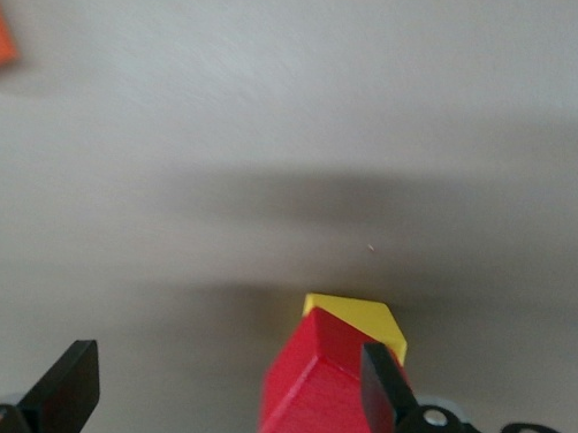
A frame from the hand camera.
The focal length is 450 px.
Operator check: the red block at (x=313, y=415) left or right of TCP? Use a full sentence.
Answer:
Measured against the claw, the red block at (x=313, y=415) lies right.
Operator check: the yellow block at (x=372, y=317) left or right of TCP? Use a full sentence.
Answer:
Measured against the claw, the yellow block at (x=372, y=317) lies right.
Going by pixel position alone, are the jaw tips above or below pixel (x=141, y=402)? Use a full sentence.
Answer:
The jaw tips appear above pixel (x=141, y=402) in the image.
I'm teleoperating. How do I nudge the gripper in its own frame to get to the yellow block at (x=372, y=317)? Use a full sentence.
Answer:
The fingertips will meet the yellow block at (x=372, y=317) after a gripper-frame move of 2.9in to the right, 0.9in down and 3.5in forward.
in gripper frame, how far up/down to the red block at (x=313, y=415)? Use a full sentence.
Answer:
The up/down offset of the red block at (x=313, y=415) from the tool axis, in the gripper's own frame, is 1.7in down.
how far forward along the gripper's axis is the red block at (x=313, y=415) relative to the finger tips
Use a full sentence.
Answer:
Along the tool axis, the red block at (x=313, y=415) sits beyond the tool tip by 1.2in.
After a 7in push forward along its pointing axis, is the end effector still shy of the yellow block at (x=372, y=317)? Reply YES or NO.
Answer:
NO
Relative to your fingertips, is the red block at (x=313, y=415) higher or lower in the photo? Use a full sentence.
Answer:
The red block at (x=313, y=415) is lower in the photo.
